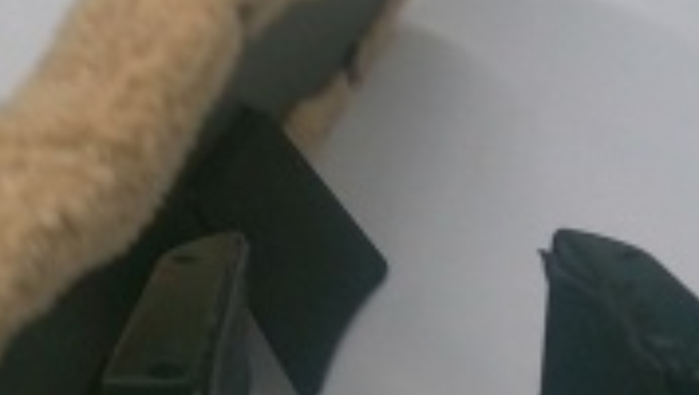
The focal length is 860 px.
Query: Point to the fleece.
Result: (37, 144)
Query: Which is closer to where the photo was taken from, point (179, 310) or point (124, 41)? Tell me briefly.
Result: Point (179, 310) is nearer the lens.
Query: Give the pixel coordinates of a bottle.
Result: No bottle in view, so I can't say.
